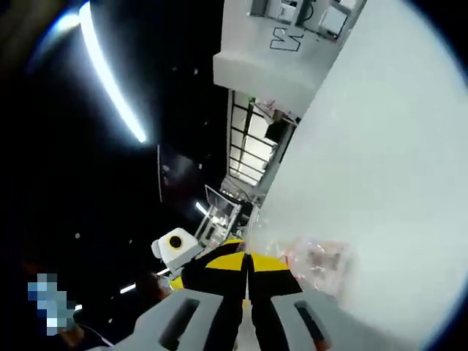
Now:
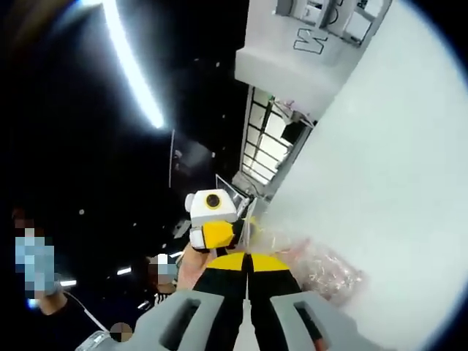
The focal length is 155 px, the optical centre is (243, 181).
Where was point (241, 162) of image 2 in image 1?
[228, 166]
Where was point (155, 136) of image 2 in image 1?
[141, 151]
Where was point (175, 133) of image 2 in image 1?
[160, 147]
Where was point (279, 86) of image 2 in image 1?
[259, 87]
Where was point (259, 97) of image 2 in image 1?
[239, 100]
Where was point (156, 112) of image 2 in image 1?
[140, 126]
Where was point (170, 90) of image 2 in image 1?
[151, 102]
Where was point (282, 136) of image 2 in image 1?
[266, 136]
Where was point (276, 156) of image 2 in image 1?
[262, 156]
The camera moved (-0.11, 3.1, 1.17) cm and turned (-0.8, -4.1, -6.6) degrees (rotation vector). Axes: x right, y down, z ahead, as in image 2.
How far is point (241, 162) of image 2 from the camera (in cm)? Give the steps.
Same point in image 1: (228, 166)
Lens distortion: small
Corrected for the turn = (228, 166) rotated by (0.8, 4.1, 6.6) degrees = (241, 163)
Parallax in y = 163 - 162 = 1 px, too small to triangulate
Estimated depth ≈ 610.5 cm
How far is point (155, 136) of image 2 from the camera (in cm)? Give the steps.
Same point in image 1: (141, 151)
Lens distortion: too large to triangulate
Estimated depth ≈ 229.9 cm
